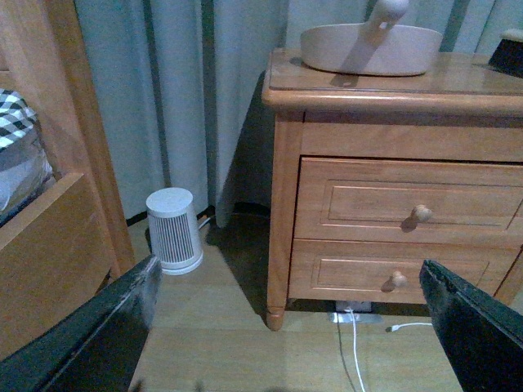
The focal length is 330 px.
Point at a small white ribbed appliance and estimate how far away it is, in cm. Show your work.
Position in the image: (173, 231)
Opposite edges: (168, 188), (180, 275)
Apparent size = √((180 - 168)² + (275 - 188)²) = 88 px
Real size ≈ 22.5 cm
Distance = focal length × real size / apparent size = 330 × 22.5 / 88 = 84.4 cm
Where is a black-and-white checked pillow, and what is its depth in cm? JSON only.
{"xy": [16, 122], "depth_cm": 36.9}
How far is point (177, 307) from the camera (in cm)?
74.2
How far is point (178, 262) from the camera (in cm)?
83.9
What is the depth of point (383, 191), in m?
0.476
